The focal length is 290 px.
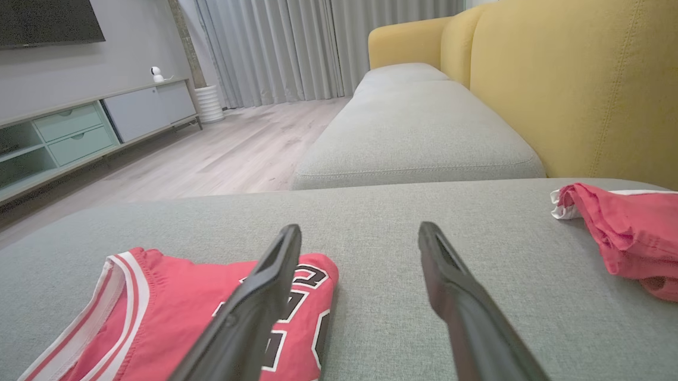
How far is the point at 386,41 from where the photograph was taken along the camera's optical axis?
265.1 cm

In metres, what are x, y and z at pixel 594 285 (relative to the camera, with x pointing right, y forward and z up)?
(0.209, 0.219, -0.077)

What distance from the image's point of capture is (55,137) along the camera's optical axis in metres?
1.781

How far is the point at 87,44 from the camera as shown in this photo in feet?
7.617

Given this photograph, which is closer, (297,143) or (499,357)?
(499,357)

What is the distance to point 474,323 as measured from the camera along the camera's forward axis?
6.6 centimetres

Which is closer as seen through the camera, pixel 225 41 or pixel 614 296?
pixel 614 296

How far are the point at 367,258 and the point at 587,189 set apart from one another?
219 mm

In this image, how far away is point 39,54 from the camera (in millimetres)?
2000

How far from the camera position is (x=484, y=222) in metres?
0.316

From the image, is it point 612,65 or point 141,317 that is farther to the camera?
point 612,65

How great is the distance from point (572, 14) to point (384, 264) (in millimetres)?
618

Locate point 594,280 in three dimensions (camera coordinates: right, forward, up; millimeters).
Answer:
(213, 223, -75)

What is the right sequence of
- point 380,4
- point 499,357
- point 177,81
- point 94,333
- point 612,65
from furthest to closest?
point 380,4
point 177,81
point 612,65
point 94,333
point 499,357

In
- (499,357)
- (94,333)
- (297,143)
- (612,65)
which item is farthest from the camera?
(297,143)

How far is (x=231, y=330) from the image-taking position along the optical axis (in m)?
0.065

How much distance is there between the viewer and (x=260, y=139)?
93.37 inches

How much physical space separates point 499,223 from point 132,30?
3.449 metres

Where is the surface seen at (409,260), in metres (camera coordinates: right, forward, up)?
(0.068, 0.274, -0.067)

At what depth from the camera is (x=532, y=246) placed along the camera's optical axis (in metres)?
0.269

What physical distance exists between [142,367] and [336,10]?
3769mm

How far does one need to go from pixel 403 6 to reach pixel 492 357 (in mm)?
3762

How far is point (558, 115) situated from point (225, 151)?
6.743 ft
